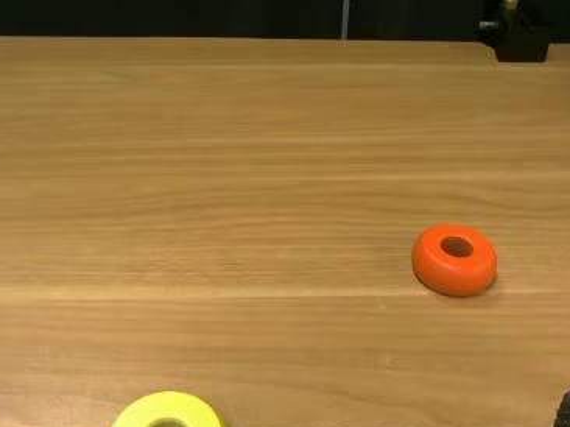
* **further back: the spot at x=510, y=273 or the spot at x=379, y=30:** The spot at x=379, y=30.
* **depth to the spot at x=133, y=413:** 231 mm.
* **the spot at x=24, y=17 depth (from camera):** 655 mm.
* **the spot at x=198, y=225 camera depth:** 359 mm.
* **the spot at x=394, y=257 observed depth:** 345 mm.
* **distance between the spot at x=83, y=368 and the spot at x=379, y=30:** 534 mm.
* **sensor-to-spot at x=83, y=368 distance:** 272 mm.
